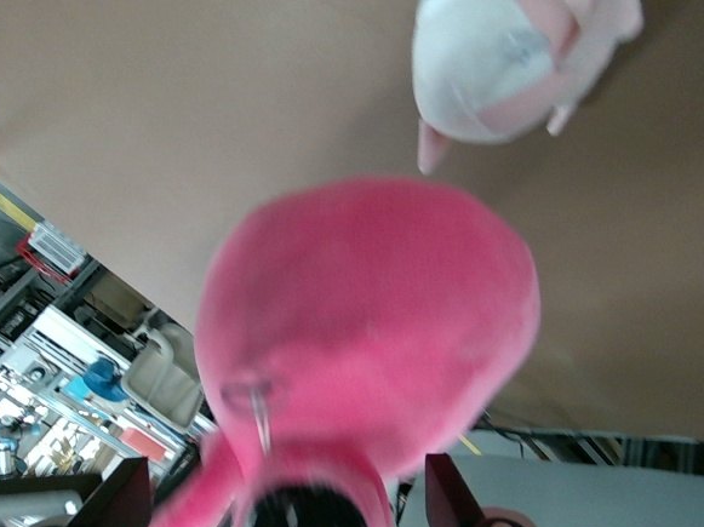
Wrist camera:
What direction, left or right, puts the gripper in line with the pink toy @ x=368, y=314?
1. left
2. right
2.

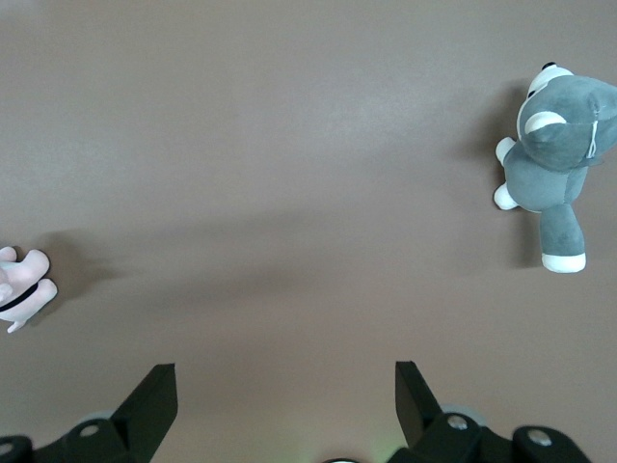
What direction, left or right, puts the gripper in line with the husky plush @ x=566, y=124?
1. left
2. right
2.

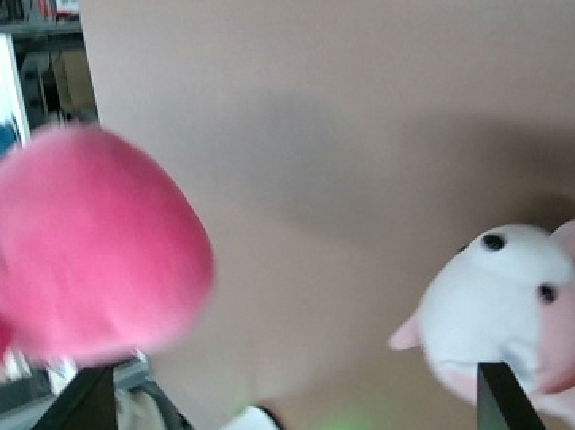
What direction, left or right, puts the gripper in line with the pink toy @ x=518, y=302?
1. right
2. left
1.

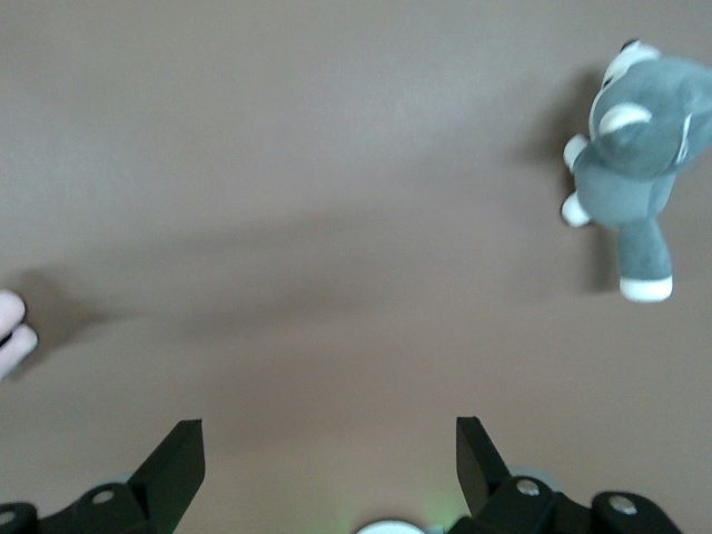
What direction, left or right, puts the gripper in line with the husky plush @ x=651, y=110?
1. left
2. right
2.

